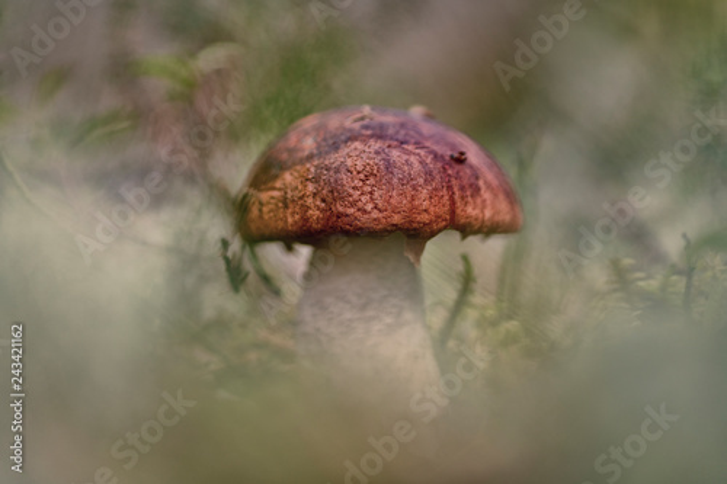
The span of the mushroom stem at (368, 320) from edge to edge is 49 millimeters.
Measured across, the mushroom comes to 95 millimeters.
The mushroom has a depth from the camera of 257 millimeters.
